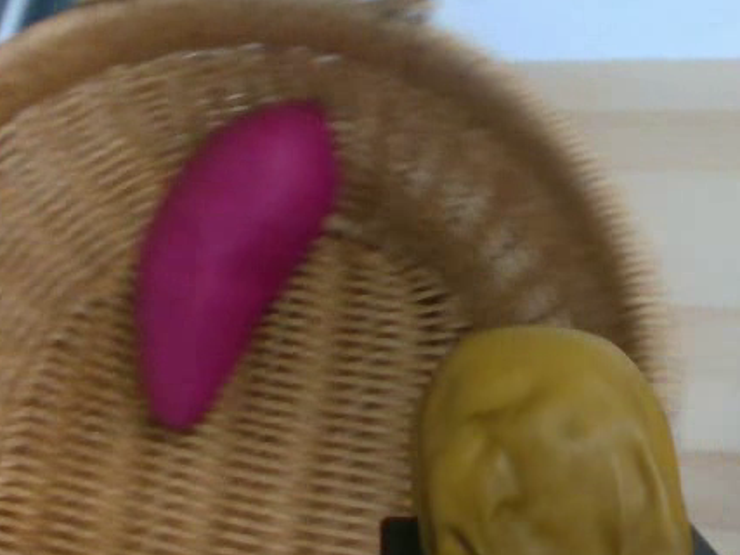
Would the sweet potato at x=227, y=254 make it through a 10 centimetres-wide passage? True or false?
True.
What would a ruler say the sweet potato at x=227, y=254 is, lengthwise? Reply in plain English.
It comes to about 10.4 centimetres.
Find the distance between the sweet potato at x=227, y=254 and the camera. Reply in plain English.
Estimated at 33.2 centimetres.
